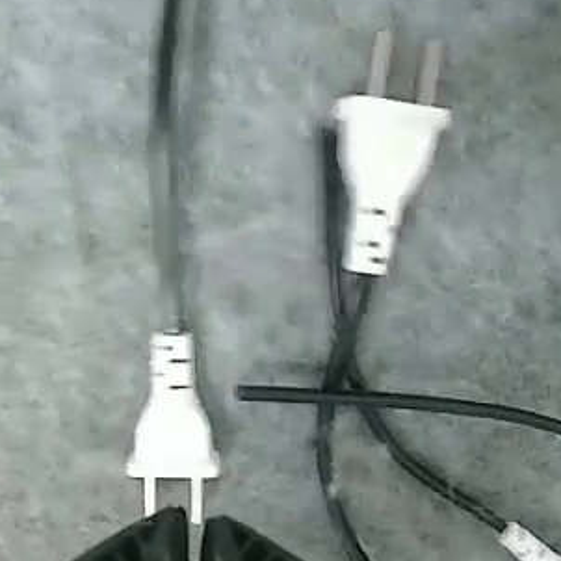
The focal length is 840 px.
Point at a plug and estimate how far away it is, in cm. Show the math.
Location: (389, 138)
Edges: (338, 134), (425, 171)
Size in the image = sqrt((425 - 338)**2 + (171 - 134)**2) = 95 px
Real size ~ 2.2 cm
Distance = focal length * real size / size in the image = 840 * 2.2 / 95 = 19.5 cm
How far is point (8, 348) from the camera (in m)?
0.226
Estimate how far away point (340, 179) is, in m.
0.208
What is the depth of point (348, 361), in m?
0.224
